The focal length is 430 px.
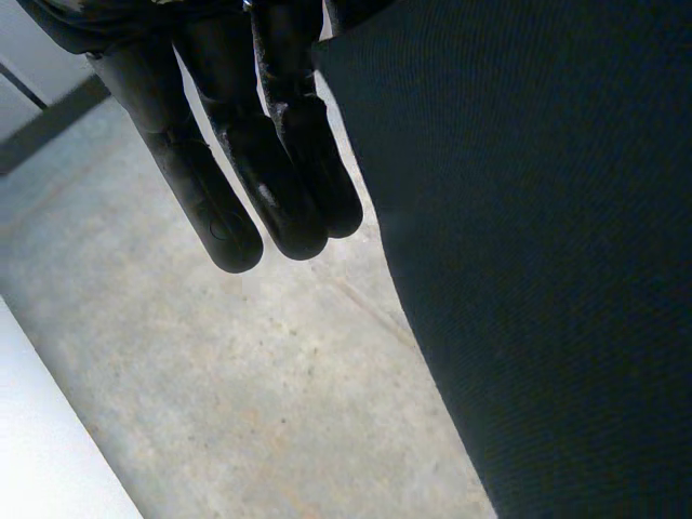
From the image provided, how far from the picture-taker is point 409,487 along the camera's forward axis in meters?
0.726

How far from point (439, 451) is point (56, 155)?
1212 mm

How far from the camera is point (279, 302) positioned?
89.6 cm

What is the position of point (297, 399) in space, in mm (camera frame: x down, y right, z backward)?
(261, -94, -812)

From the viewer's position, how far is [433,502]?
0.712 metres

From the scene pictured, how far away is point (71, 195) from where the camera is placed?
109.0 cm

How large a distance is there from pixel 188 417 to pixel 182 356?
126 mm

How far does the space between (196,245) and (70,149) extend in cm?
51.6

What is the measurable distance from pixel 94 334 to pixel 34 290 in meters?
0.218

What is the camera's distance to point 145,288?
95.7 centimetres

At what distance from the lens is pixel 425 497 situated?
0.716 m

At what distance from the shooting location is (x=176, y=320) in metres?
0.915

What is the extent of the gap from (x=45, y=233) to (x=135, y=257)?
27.7 centimetres

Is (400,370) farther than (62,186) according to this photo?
No

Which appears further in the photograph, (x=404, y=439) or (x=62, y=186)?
(x=62, y=186)

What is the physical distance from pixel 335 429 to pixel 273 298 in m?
0.294

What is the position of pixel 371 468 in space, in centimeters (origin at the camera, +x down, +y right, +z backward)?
(36.3, 4.3, -74.6)

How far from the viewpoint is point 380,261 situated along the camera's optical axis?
901 millimetres

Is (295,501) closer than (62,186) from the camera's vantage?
Yes

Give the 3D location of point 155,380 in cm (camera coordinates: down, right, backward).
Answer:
(24.1, -39.5, -87.0)

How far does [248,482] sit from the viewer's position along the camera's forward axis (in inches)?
30.17
